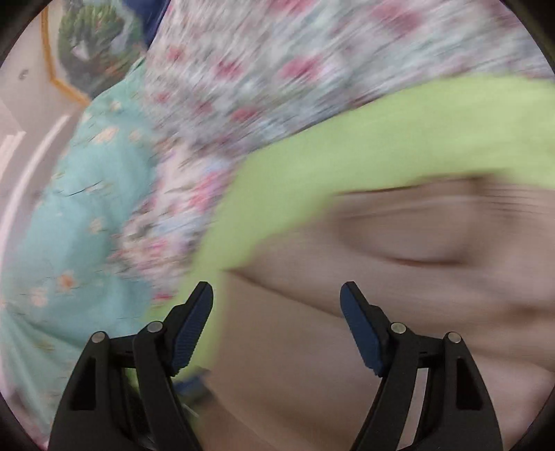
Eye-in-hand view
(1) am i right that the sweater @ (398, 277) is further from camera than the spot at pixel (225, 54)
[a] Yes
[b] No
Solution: b
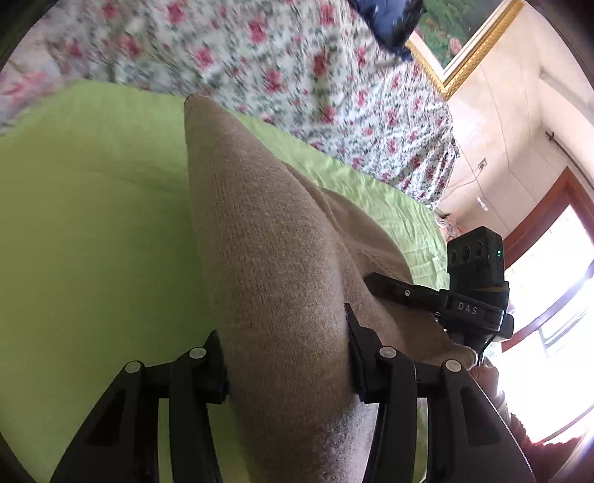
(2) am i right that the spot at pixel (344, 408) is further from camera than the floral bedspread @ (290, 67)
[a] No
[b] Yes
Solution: a
